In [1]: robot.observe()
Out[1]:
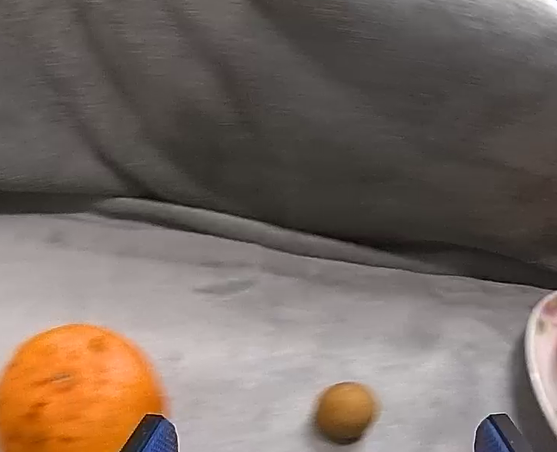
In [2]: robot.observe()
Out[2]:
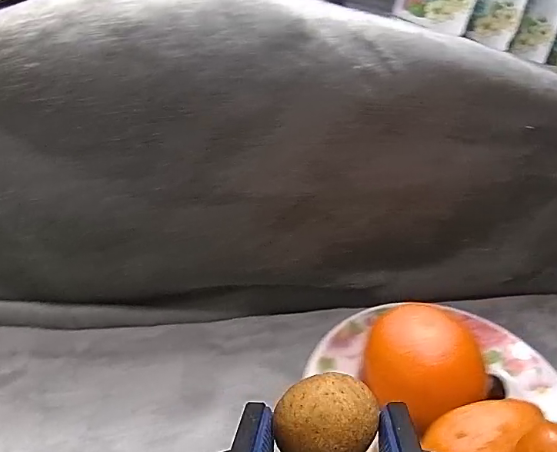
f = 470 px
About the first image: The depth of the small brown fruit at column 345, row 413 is 19.4 cm.
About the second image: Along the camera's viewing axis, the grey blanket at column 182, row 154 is 23.5 cm out.
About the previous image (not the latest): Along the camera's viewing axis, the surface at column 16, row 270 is 25.0 cm out.
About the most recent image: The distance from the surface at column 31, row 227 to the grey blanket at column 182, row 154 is 9.5 cm.
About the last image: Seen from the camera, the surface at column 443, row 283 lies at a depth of 35.6 cm.
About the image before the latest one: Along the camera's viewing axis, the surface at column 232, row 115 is 26.1 cm out.
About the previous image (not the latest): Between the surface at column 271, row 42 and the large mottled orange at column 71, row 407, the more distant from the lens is the surface at column 271, row 42.
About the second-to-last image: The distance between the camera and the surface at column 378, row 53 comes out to 23.2 cm.
